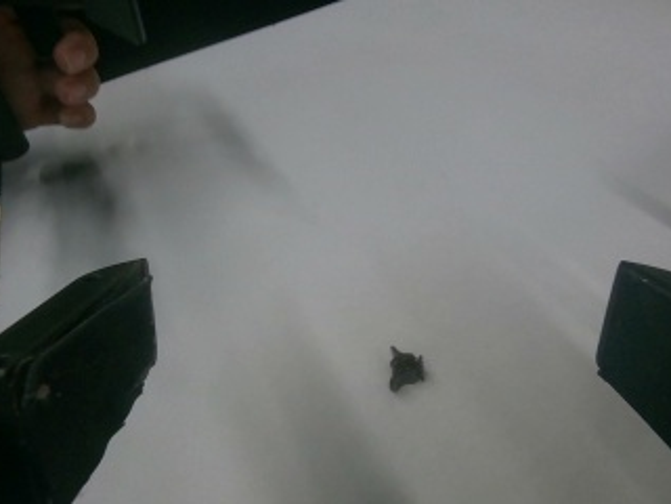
Distance from camera: which is greater, the spot at 214,437 or the spot at 1,36? Answer: the spot at 1,36
Distance from camera: which is greater, the spot at 296,271 or the spot at 284,479? Answer: the spot at 296,271
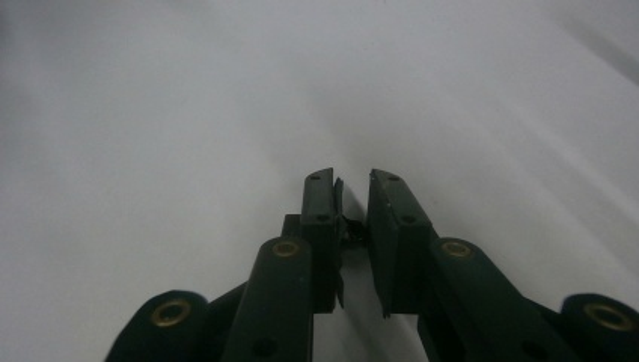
Distance from camera: which is greater, the spot at 238,18 or the spot at 493,178? Answer: the spot at 238,18
Distance from camera: which is greater, the spot at 332,251 or the spot at 238,74? Answer: the spot at 238,74
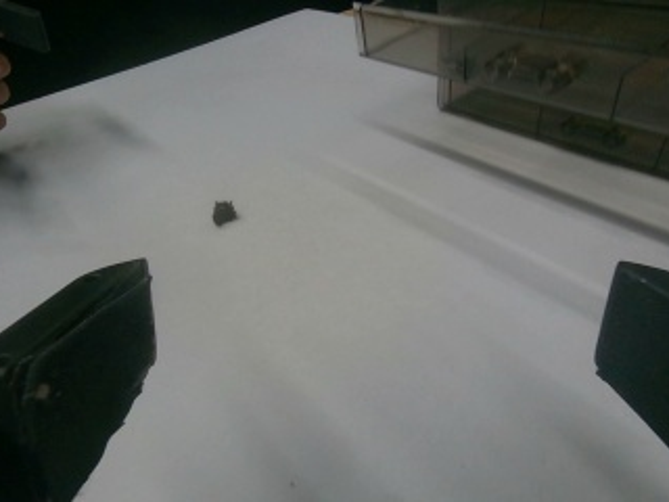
Distance from camera: which is greater, the spot at 515,350 or the spot at 49,316? Answer: the spot at 515,350
Distance from camera: which is greater, the spot at 444,187 or the spot at 360,377? Answer: the spot at 444,187
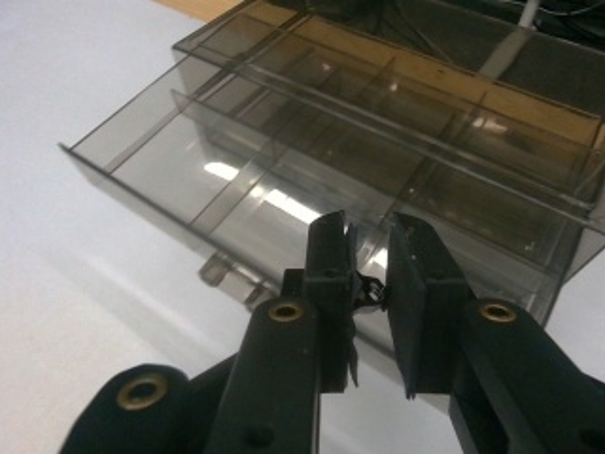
Distance from camera: which is greater, the spot at 125,50 or the spot at 418,233? Answer: the spot at 125,50
Distance from camera: which is greater, the spot at 365,432 or the spot at 437,337? Answer: the spot at 365,432
